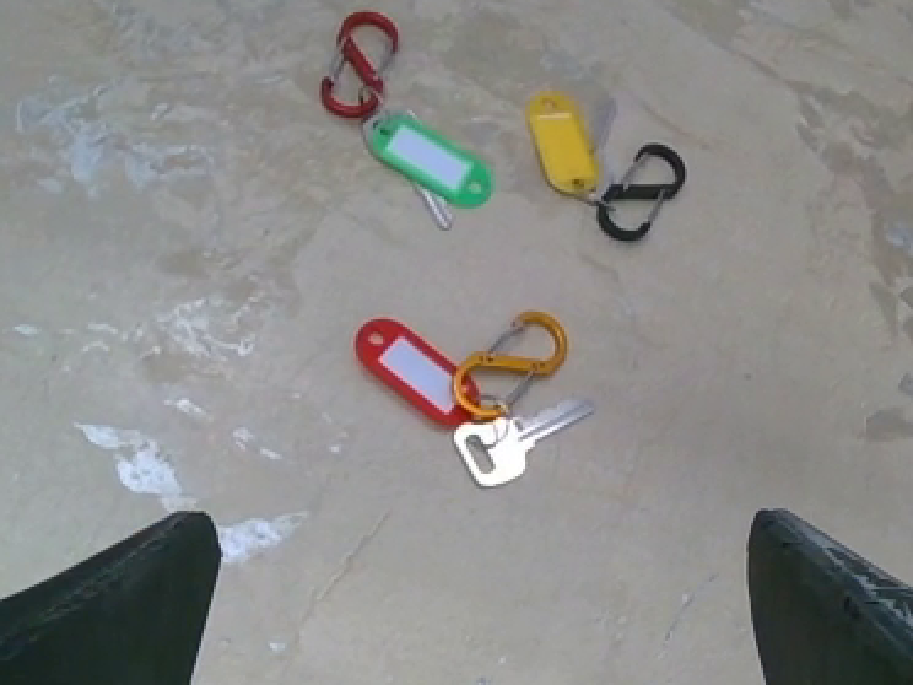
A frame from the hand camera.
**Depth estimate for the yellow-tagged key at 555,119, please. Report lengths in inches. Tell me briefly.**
It's roughly 15.1 inches from the lens.

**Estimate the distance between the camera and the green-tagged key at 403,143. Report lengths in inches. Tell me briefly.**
I'd estimate 14.1 inches.

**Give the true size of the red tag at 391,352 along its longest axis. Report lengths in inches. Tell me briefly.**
I make the red tag at 391,352 about 1.8 inches.

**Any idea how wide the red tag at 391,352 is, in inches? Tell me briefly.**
Maybe 0.8 inches.

